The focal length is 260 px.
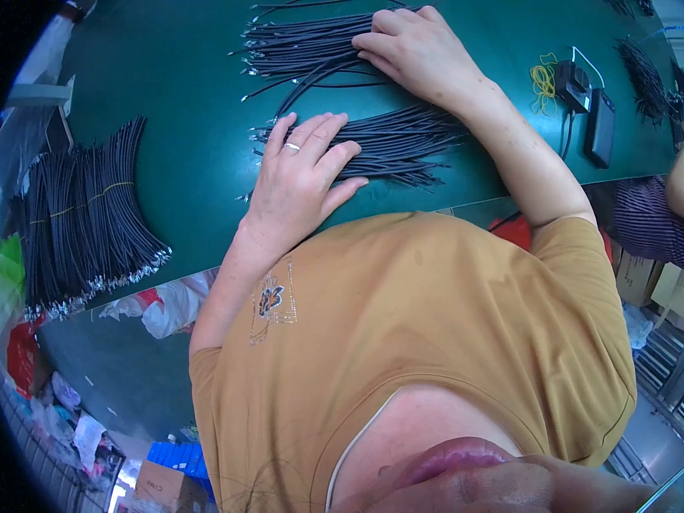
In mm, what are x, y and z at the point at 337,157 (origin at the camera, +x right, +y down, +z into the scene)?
(-7, -96, 243)

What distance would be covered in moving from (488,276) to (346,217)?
0.567 feet

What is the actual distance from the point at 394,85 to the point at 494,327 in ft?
0.925

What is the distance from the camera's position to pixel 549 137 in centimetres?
28.3

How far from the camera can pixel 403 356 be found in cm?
16.5

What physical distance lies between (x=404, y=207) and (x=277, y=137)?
0.174m

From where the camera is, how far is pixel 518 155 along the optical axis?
22.1 centimetres

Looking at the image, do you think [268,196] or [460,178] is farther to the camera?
[460,178]

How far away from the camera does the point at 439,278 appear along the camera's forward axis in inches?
7.63

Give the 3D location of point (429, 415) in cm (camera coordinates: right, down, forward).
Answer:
(5.0, 9.8, 13.2)

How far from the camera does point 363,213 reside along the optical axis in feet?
1.030

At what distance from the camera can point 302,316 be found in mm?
210

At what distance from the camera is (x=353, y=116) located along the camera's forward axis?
275 mm

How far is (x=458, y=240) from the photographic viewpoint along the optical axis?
212mm

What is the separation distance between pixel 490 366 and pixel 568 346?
64mm

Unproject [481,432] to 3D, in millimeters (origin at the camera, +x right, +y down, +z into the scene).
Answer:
(80, 108, 115)

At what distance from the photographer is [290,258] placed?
0.258 meters

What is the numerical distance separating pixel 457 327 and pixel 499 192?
0.258m

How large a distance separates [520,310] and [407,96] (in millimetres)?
262
